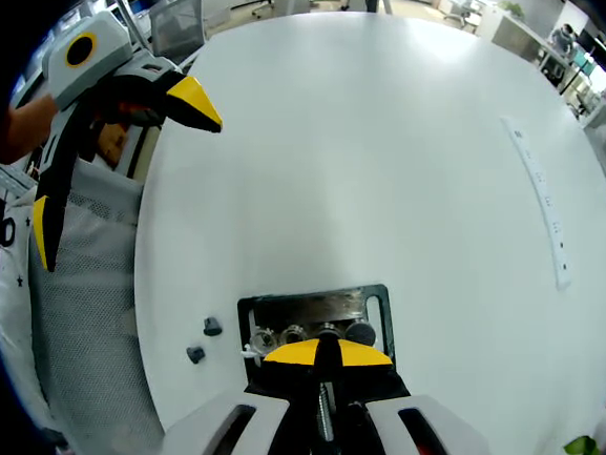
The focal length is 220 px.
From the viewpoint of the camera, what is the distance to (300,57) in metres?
0.304

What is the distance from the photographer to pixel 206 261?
0.213 meters

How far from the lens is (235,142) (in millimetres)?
254

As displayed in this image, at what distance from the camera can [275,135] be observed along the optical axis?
250 millimetres

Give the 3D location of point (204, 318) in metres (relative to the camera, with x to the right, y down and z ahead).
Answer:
(-0.101, 0.090, 0.196)

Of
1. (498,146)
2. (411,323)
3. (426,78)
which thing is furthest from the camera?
(426,78)

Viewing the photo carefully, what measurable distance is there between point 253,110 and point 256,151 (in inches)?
2.98

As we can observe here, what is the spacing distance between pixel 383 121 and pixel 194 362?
343 millimetres

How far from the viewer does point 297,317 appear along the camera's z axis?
0.146 metres

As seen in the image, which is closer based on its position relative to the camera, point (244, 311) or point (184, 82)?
point (184, 82)

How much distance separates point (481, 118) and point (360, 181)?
0.252 metres

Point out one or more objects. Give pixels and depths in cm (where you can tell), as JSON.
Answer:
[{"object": "vise", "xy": [311, 310], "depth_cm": 14.7}, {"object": "vials", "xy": [290, 336], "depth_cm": 14.0}, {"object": "flat white strip", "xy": [543, 198]}, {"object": "dark stopper", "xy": [361, 334], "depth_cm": 12.1}]

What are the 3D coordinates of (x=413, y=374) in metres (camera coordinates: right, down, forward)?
(0.101, 0.139, 0.157)

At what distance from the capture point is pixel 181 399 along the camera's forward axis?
170mm

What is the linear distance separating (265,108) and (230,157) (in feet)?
0.279

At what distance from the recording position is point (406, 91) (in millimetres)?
256

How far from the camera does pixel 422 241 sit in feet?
0.636

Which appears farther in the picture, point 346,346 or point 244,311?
point 244,311
